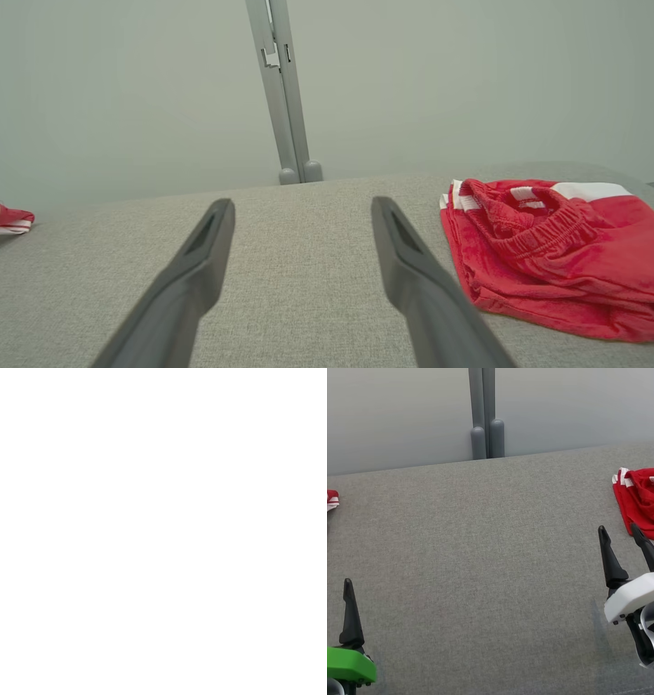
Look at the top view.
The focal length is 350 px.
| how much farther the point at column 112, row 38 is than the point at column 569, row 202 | 0.354 m |
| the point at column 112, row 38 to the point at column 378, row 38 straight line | 0.515 m |
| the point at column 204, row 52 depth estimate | 0.646 m |
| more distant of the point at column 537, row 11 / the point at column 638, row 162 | the point at column 638, row 162 |
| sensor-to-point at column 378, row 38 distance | 0.663 m |
